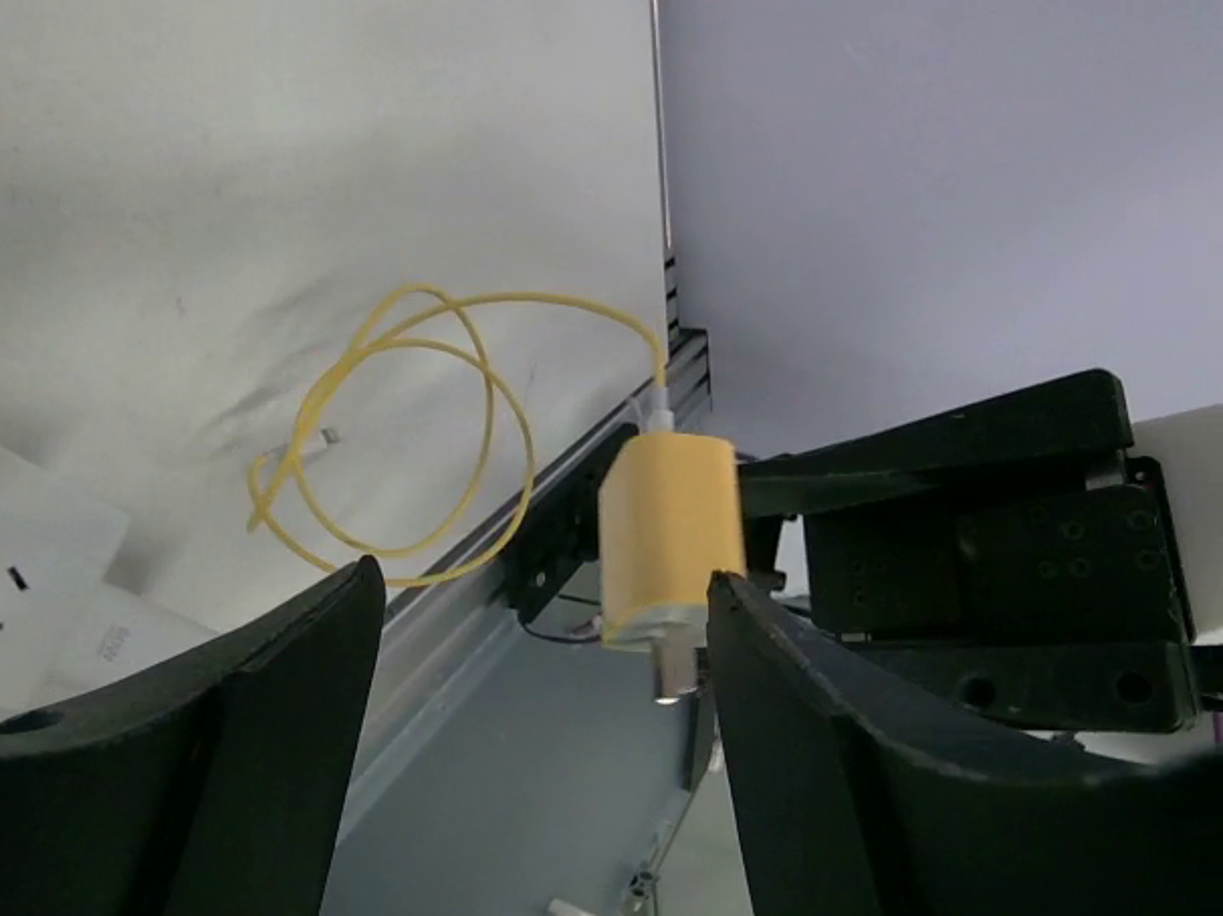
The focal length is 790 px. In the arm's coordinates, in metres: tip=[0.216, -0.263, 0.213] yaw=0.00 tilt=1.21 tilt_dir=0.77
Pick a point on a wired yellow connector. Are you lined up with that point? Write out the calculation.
Wired yellow connector: at (364, 344)
Spot straight below the gripper: (85, 505)
Gap right in the picture ≈ 0.172 m
Gap up in the picture ≈ 0.045 m
Picture right, in the arm's axes = (cos(yaw), sin(yaw)) = (cos(0.00), sin(0.00)) = (1.000, 0.000)
Picture up, in the arm's axes = (-sin(yaw), cos(yaw)) = (0.000, 1.000)
Move = gap right × picture right + gap up × picture up = 0.172 × (1.000, 0.000) + 0.045 × (0.000, 1.000) = (0.172, 0.045) m
Target = tip + move = (0.216, -0.263) + (0.172, 0.045) = (0.388, -0.218) m
Distance to move = √(0.172² + 0.045²) = 0.178 m
Lined up (within 0.02 m)? 0.178 ≥ 0.02, so no
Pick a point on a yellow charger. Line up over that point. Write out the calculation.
Yellow charger: at (669, 493)
Spot straight below the gripper: (85, 505)
Gap right in the picture ≈ 0.043 m
Gap up in the picture ≈ 0.011 m
Picture right, in the arm's axes = (cos(yaw), sin(yaw)) = (cos(0.00), sin(0.00)) = (1.000, 0.000)
Picture up, in the arm's axes = (-sin(yaw), cos(yaw)) = (0.000, 1.000)
Move = gap right × picture right + gap up × picture up = 0.043 × (1.000, 0.000) + 0.011 × (0.000, 1.000) = (0.043, 0.011) m
Target = tip + move = (0.216, -0.263) + (0.043, 0.011) = (0.259, -0.252) m
Distance to move = √(0.043² + 0.011²) = 0.044 m
Lined up already (within 0.02 m)? 0.044 ≥ 0.02, so no
